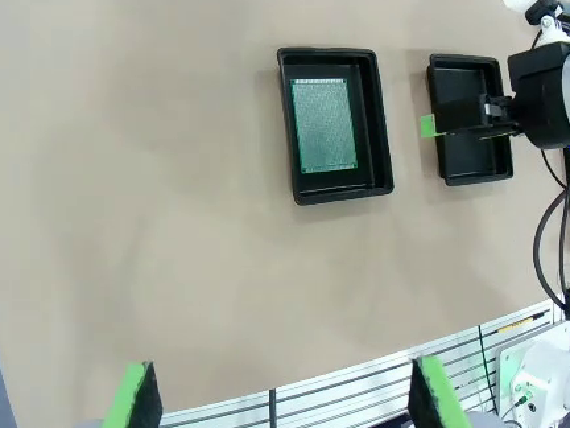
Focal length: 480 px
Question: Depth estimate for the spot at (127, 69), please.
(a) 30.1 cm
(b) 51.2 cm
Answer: b

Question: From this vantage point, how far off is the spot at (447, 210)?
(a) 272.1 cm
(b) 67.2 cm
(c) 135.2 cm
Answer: b

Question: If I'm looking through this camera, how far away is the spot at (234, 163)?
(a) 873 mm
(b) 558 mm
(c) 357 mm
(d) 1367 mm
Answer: b

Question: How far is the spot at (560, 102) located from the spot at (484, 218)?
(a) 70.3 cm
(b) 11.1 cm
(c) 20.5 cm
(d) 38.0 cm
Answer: d

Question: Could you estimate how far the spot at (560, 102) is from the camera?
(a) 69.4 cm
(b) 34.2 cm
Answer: b

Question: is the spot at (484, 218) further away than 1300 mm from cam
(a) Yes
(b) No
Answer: b

